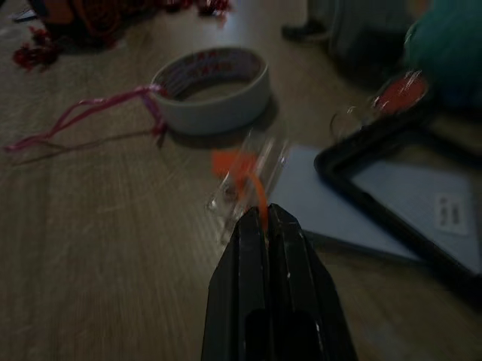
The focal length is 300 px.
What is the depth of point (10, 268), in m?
0.15
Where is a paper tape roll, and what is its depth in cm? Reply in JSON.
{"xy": [216, 65], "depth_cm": 24.9}
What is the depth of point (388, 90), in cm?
19.3
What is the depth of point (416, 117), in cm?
17.6
